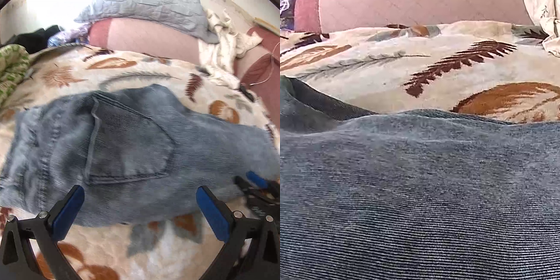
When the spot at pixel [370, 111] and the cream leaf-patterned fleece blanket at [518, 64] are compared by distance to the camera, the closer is the spot at pixel [370, 111].
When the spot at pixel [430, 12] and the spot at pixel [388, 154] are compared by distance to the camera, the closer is the spot at pixel [388, 154].
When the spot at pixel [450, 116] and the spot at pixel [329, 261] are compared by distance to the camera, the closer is the spot at pixel [329, 261].
